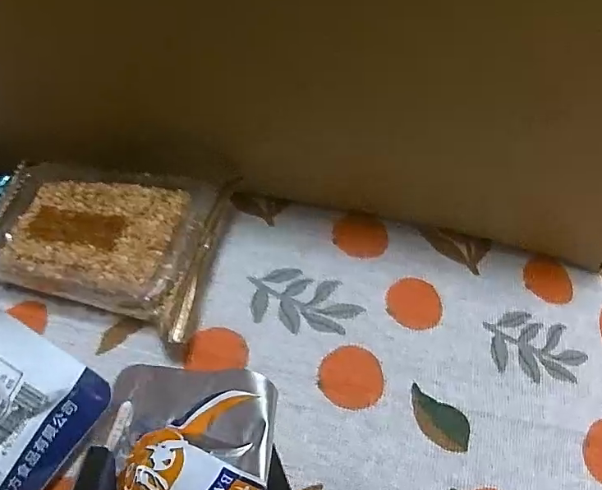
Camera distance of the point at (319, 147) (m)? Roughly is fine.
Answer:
About 0.16 m
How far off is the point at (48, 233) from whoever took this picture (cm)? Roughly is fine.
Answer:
About 16 cm
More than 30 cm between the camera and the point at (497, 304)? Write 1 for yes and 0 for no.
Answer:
0
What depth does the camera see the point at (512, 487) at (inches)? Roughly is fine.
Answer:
About 5 in
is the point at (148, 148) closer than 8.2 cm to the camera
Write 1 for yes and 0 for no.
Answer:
0
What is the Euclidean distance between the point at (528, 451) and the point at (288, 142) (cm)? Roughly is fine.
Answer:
About 12 cm
